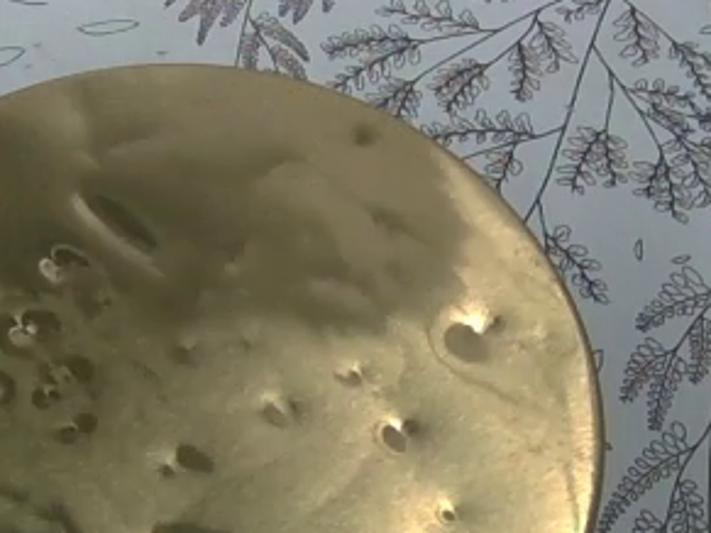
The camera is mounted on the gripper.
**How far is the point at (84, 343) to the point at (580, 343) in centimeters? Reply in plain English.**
The vector from the point at (84, 343) to the point at (580, 343) has a length of 4.7 cm.

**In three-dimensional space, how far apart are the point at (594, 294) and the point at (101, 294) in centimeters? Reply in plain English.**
The actual distance between the point at (594, 294) and the point at (101, 294) is close to 11.9 cm.

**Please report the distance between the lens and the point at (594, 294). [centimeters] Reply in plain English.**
The image puts the point at (594, 294) at a depth of 18.9 cm.

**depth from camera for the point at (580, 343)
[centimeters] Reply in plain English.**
The estimated depth of the point at (580, 343) from the camera is 9.5 cm.

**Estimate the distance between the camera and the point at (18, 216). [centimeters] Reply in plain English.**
Judging by eye, the point at (18, 216) is 9.6 cm from the camera.

